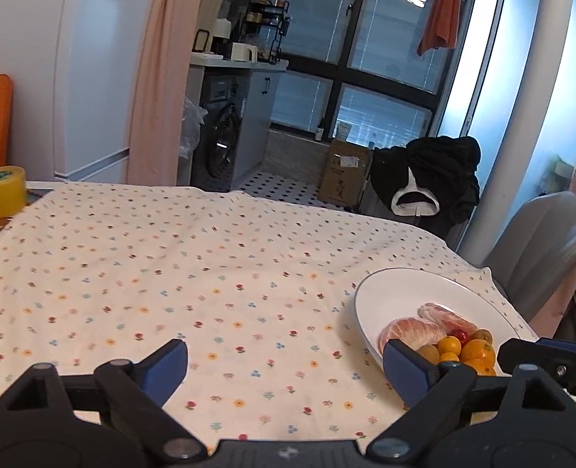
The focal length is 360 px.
Comparing the spot at pixel column 290, row 29 and the spot at pixel column 503, row 227, the more distant object is the spot at pixel column 290, row 29.
Comparing the spot at pixel column 65, row 9 and the spot at pixel column 252, row 395, the more distant object is the spot at pixel column 65, row 9.
Comparing the spot at pixel column 293, row 104 and the spot at pixel column 197, row 123, the more distant object is the spot at pixel column 293, row 104.
In this image, the depth of the spot at pixel column 358, row 192 is roughly 2.58 m.
